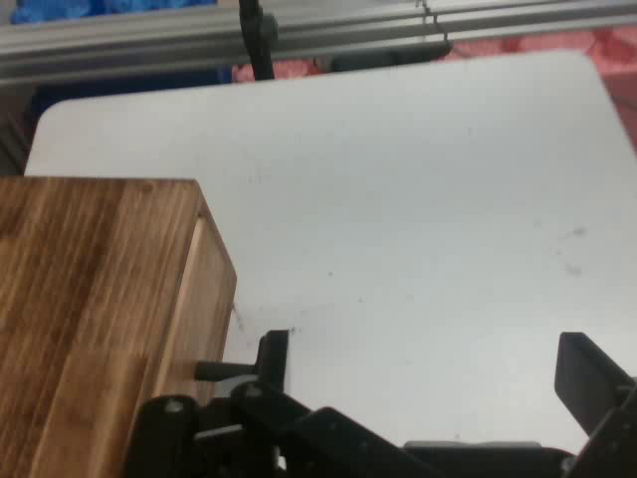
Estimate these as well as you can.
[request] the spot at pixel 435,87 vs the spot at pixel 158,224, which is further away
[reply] The spot at pixel 435,87
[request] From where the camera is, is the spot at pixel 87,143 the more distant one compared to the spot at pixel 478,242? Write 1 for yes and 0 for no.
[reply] 1
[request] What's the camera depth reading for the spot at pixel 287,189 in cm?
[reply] Approximately 56.1 centimetres
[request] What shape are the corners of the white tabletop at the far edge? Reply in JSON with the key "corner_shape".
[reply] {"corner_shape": "rounded"}
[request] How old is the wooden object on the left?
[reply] Can't tell from the photo.
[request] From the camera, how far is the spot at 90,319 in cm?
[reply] Approximately 35.8 centimetres
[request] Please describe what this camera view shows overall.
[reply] The view looks down on a mostly bare white surface with a few small dark marks, with a brown wooden object on the left. Black gripper parts reach in from the bottom edge. Past the far side of the surface there are metal rails, with blue and red material behind them.
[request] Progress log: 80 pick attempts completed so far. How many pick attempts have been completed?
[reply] 80 pick attempts have been completed.
